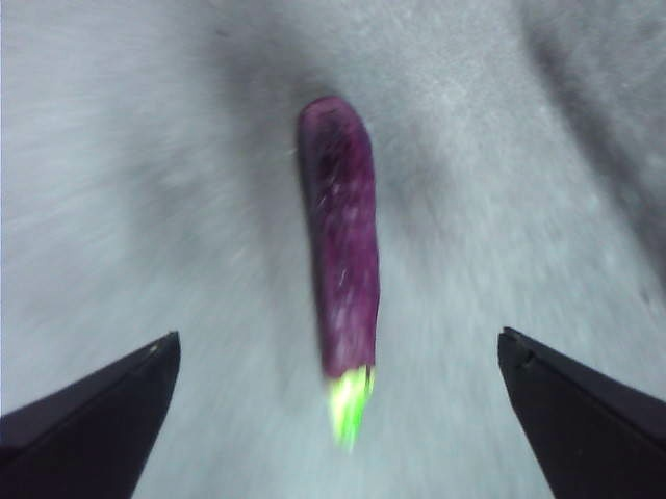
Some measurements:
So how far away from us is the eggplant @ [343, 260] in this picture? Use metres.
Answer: 0.252 m
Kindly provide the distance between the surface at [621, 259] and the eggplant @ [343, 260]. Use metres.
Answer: 0.176 m
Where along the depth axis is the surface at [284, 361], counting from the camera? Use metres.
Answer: 0.274 m
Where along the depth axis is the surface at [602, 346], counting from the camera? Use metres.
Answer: 0.283 m
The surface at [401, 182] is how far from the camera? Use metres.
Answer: 0.293 m
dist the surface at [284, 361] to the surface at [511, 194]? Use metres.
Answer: 0.172 m
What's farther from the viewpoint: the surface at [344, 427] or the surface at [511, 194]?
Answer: the surface at [511, 194]
